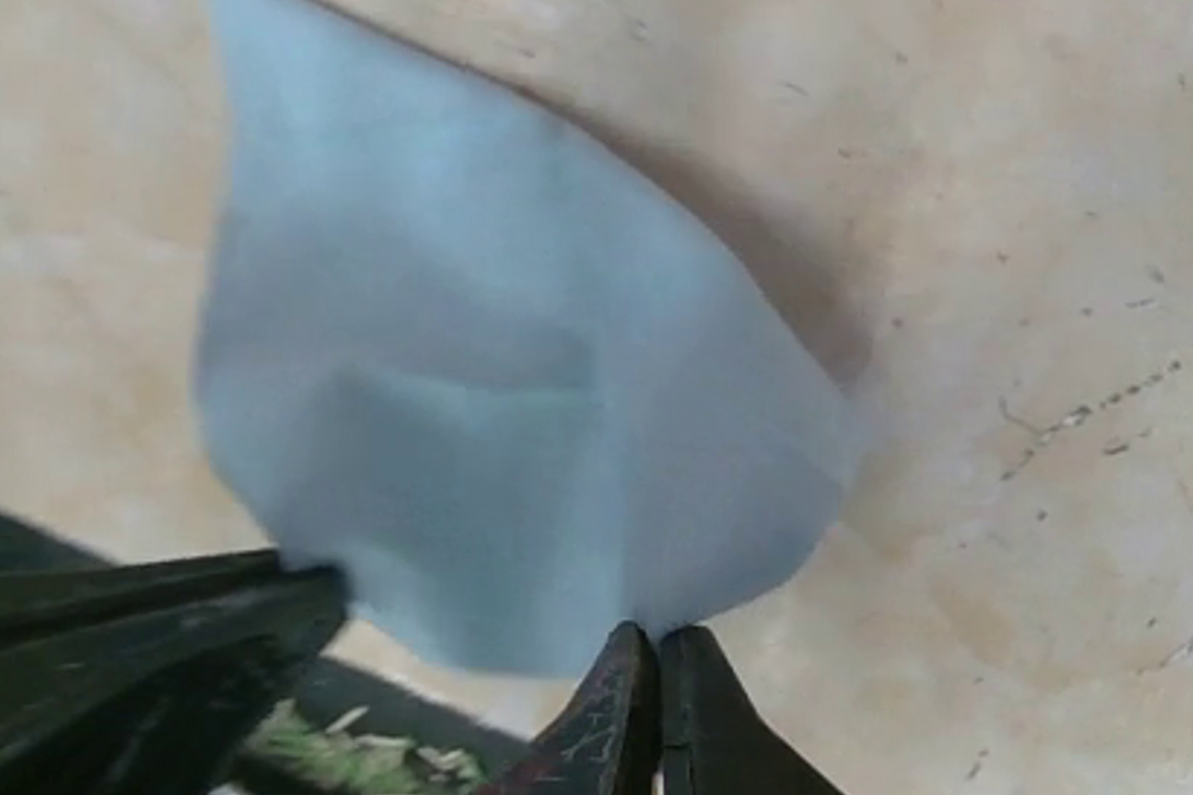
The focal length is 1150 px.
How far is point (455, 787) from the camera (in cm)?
25.5
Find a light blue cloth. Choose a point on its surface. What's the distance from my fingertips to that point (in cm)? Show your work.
Where the fingertips would meet: pixel (669, 645), depth ≈ 14.9 cm
Light blue cloth: pixel (496, 385), depth ≈ 20.3 cm
Forward = object depth - fingertip depth = 20.3 - 14.9 = 5.4 cm
Right of the fingertips ≈ -3.2 cm
Down from the fingertips ≈ -3.9 cm
Total distance = √(forward² + right² + down²) = √(5.4² + (-3.2)² + (-3.9)²) = 7.4 cm
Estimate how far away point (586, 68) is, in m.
0.191
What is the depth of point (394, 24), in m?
0.199
